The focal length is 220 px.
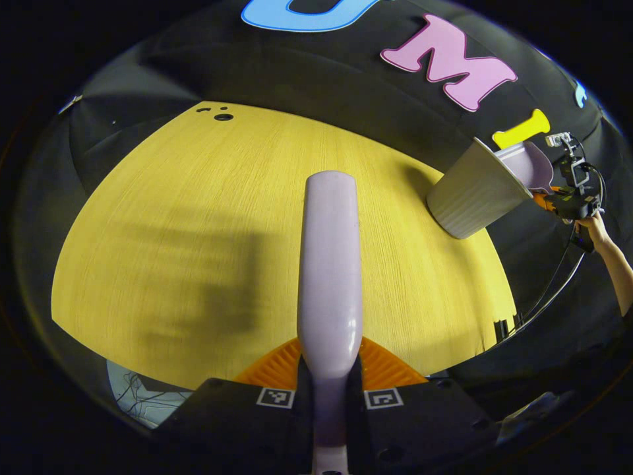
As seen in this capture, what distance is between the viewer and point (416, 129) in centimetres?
47.1

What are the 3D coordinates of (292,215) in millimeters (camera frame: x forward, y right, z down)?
(308, -36, -37)

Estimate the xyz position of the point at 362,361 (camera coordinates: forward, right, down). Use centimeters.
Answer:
(9.8, 2.5, 8.0)

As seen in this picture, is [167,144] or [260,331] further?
[167,144]

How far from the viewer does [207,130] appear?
1.226ft

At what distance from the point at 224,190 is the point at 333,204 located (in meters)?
0.231

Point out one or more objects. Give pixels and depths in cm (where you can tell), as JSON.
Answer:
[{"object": "grey garbage bin", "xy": [473, 191], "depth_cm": 32.6}, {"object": "dustpan", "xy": [531, 164]}, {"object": "small broom", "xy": [330, 264], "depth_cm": 11.5}, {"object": "yellow table", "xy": [182, 218], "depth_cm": 24.9}]

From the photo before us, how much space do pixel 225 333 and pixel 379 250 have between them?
0.845 ft

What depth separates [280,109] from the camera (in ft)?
1.617

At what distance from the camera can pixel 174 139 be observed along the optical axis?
1.085 feet

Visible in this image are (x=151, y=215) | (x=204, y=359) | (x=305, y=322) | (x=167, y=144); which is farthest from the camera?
(x=167, y=144)

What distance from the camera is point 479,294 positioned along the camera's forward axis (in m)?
0.351

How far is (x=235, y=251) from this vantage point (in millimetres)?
249

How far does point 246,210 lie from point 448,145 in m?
0.598

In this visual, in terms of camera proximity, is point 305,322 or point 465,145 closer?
point 305,322

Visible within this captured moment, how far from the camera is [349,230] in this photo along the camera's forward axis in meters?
0.125

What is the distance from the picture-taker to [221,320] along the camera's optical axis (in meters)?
0.197

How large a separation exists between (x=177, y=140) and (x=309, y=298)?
457 millimetres
